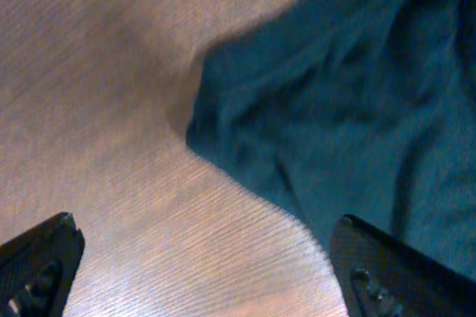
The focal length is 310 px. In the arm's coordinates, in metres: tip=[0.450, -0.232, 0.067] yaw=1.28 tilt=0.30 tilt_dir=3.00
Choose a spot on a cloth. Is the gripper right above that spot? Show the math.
Cloth: at (351, 122)
Going straight down, the gripper lands at: (211, 191)
Gap right in the picture ~ 0.070 m
Gap up in the picture ~ 0.039 m
Picture right, in the arm's axes = (cos(yaw), sin(yaw)) = (cos(1.28), sin(1.28)) = (0.287, 0.958)
Picture up, in the arm's axes = (-sin(yaw), cos(yaw)) = (-0.958, 0.287)
Move = gap right * picture right + gap up * picture up = 0.070 * (0.287, 0.958) + 0.039 * (-0.958, 0.287) = (-0.017, 0.078) m
Target = tip + move = (0.450, -0.232) + (-0.017, 0.078) = (0.433, -0.154) m
Distance to move = sqrt((-0.017)**2 + 0.078**2) = 0.080 m
Lined up (within 0.02 m)? 0.080 >= 0.02, so no
